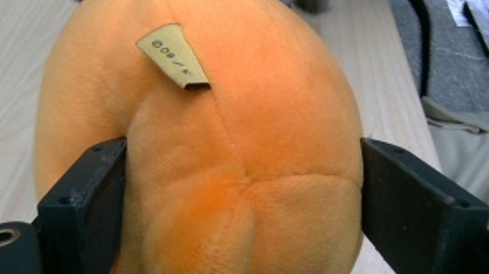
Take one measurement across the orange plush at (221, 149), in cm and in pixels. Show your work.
True span ≈ 8.1 cm
Edges: (37, 149), (359, 149)
Apparent span = 359 - 37 = 322 px
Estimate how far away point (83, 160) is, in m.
0.077
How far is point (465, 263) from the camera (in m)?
0.066
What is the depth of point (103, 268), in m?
0.074
